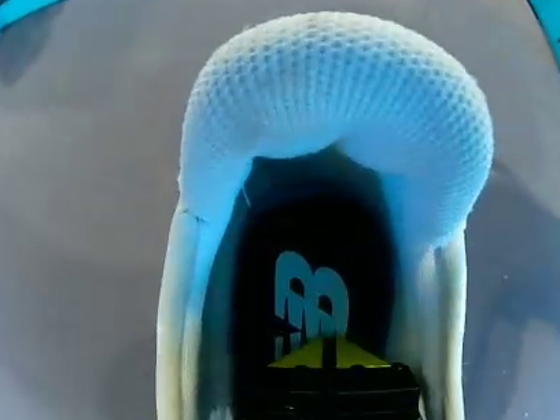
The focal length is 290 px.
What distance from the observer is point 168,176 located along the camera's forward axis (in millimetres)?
145

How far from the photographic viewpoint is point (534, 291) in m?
0.136

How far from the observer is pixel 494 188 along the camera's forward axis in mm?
149

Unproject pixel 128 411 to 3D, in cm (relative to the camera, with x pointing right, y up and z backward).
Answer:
(-9.4, -11.0, -11.9)

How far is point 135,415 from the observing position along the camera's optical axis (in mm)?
119

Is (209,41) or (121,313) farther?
(209,41)

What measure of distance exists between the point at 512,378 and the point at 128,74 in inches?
13.03

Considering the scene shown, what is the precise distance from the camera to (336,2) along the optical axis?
6.85 inches

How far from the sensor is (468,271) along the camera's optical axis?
139 millimetres

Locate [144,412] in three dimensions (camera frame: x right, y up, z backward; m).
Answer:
(-0.082, -0.109, -0.120)

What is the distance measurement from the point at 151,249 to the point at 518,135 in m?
0.257

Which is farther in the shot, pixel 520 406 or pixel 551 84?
pixel 551 84

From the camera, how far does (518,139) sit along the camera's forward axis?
0.158 meters

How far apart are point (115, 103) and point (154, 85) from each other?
0.091ft

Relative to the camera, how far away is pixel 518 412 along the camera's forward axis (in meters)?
0.117

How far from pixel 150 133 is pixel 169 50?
63 mm

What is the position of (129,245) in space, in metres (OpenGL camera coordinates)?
(-0.080, -0.017, -0.138)

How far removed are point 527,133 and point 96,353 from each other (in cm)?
33.3

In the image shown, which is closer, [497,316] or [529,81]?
[497,316]

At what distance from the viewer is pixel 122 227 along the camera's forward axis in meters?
0.139

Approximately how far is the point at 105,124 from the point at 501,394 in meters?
0.314
